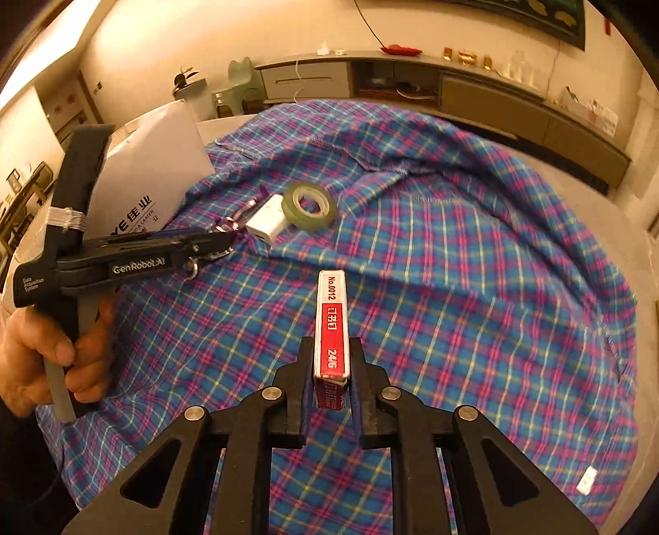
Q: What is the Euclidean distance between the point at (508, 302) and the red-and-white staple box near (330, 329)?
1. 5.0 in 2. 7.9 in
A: 1
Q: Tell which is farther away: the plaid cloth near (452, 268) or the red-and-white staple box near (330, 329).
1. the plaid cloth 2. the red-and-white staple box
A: 1
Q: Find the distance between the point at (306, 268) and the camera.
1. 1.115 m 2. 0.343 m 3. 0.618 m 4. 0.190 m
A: 4
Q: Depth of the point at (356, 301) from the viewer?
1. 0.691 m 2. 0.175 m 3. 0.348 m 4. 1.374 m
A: 2
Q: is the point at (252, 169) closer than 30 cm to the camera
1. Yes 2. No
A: 1
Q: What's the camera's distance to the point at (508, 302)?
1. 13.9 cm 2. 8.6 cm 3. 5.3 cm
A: 1
